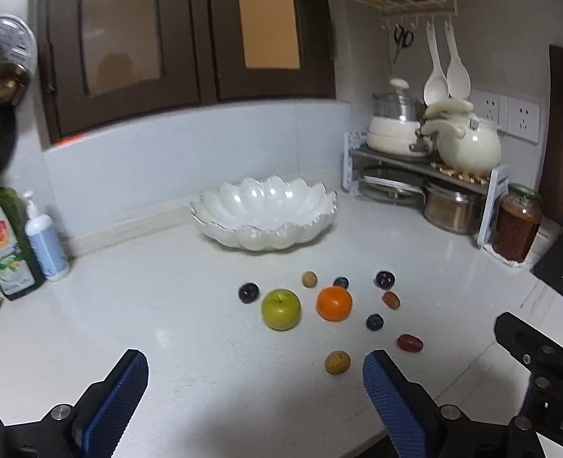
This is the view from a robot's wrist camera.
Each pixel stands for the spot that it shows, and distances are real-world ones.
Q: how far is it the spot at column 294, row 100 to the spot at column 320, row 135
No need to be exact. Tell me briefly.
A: roughly 12 cm
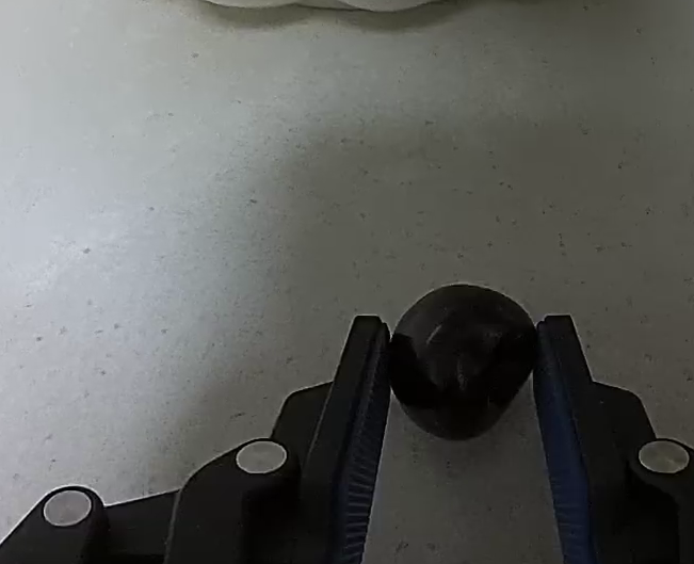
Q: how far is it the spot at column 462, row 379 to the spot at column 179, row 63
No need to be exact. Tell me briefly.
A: roughly 16 cm
